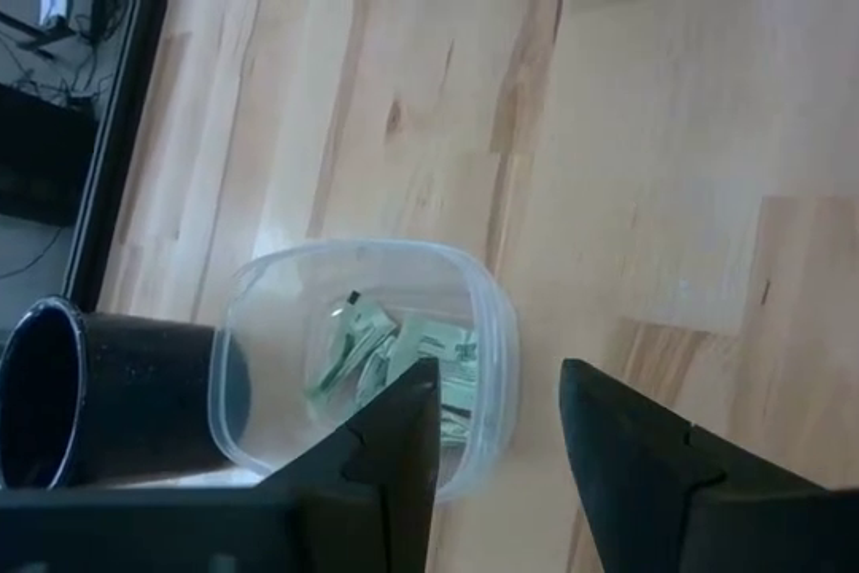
Expressed in the hand's own frame, the displacement to the black cup is 16.6 centimeters to the left, 6.2 centimeters down and 9.9 centimeters forward.
